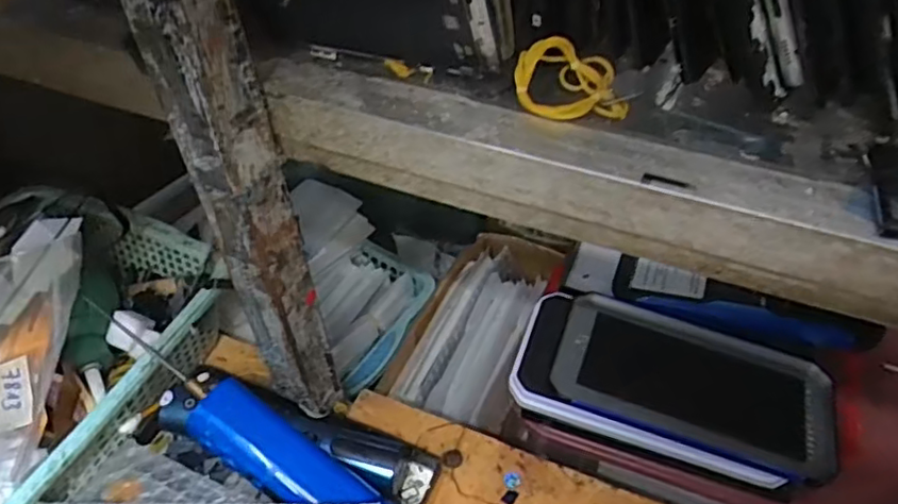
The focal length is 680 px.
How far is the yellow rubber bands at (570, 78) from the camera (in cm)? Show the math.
Endpoints: (517, 99), (626, 99)
Physical span ≈ 4.4 cm
Span in the image = 626 - 517 = 109 px
Depth = focal length * physical span / span in the image = 680 * 4.4 / 109 = 27.4 cm
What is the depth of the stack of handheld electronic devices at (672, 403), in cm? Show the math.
Endpoints: (521, 339), (835, 443)
Physical span ≈ 22.1 cm
Span in the image = sqrt((835 - 521)^2 + (443 - 339)^2) = 331 px
Depth = focal length * physical span / span in the image = 680 * 22.1 / 331 = 45.4 cm
